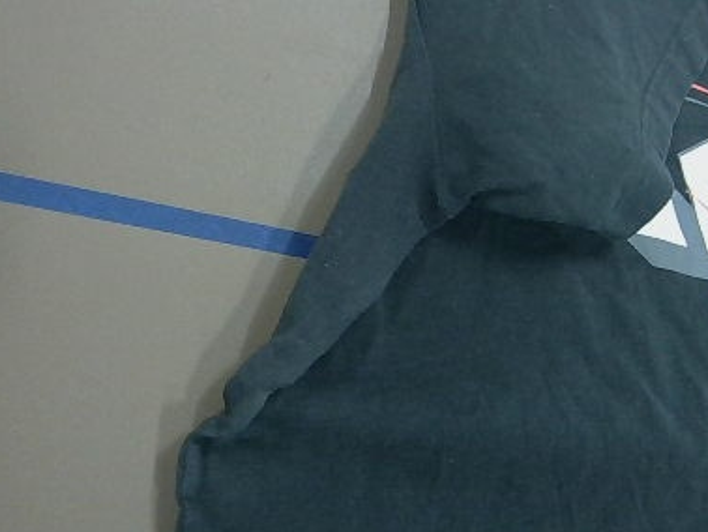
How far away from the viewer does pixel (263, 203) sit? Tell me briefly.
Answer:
340 mm, roughly.
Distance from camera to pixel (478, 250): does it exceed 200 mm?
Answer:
yep
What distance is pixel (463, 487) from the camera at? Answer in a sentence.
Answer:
It's about 350 mm away.
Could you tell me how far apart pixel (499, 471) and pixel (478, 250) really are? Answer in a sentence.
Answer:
It's about 91 mm.
